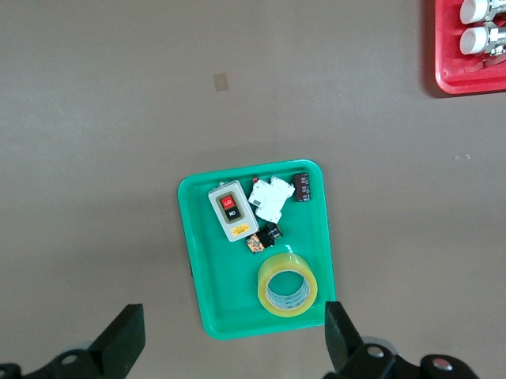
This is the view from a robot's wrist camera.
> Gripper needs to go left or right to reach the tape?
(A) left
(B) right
B
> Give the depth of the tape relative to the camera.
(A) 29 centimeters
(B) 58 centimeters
B
